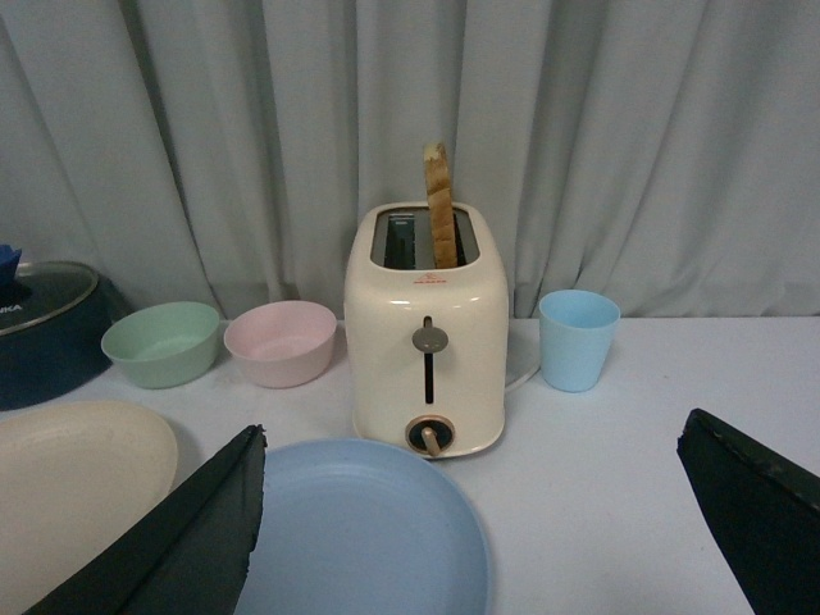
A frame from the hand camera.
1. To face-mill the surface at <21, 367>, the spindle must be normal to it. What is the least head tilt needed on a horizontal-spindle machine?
7°
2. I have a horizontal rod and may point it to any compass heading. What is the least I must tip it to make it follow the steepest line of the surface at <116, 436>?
29°
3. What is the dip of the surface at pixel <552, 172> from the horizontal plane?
89°
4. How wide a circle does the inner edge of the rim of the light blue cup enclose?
67 millimetres
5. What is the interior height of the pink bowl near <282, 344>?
42 millimetres
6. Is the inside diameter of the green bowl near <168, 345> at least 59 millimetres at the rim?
yes
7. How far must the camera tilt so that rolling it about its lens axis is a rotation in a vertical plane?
31°
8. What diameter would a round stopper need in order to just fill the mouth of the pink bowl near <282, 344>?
110 millimetres
